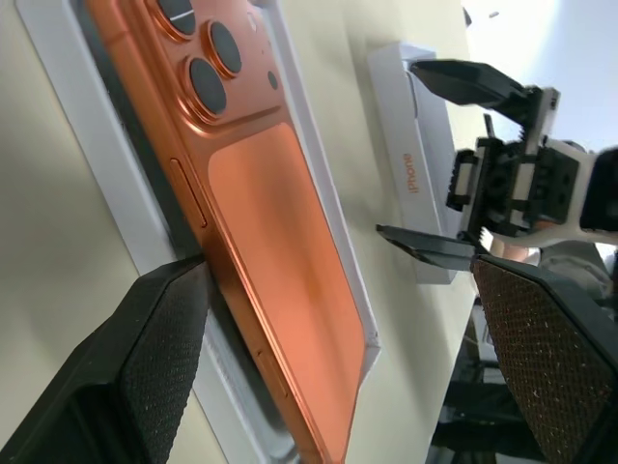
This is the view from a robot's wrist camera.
Work out which of the spot at pixel x=280, y=159 and the spot at pixel x=170, y=298 is closer to the camera.
=> spot at pixel x=170, y=298
ok so the spot at pixel x=533, y=389 and the spot at pixel x=304, y=188, which one is further away from the camera in this shot
=> spot at pixel x=304, y=188
Is the spot at pixel x=329, y=414 less than 8.6 centimeters away from where the picture was taken?
=> no
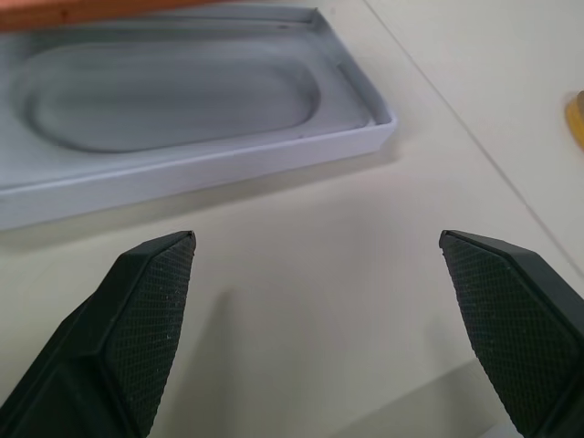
Work out which of the spot at pixel x=161, y=376 and the spot at pixel x=310, y=96 is closer to the camera.
=> spot at pixel x=161, y=376
ok so the spot at pixel x=166, y=375 and the spot at pixel x=13, y=74, which one is further away from the camera in this shot
=> spot at pixel x=13, y=74
Is the spot at pixel x=160, y=217 less than 20 centimeters away from where the picture was taken?
=> yes
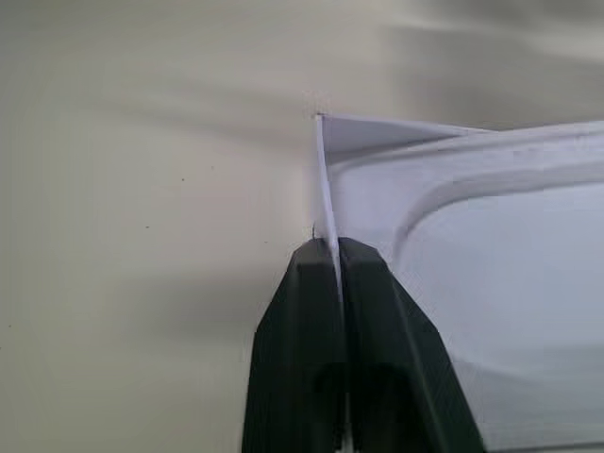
Is the spot at pixel x=349, y=149 less than 6 centimeters away from where the picture was taken?
=> no
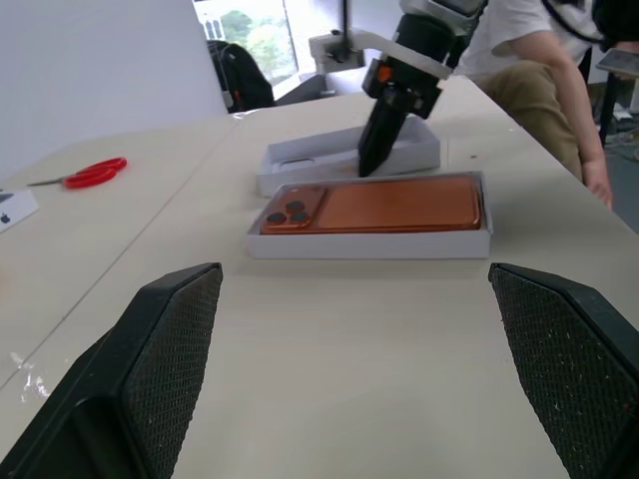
Is the spot at pixel x=508, y=291 less than 20 centimeters away from where the picture was taken?
=> yes
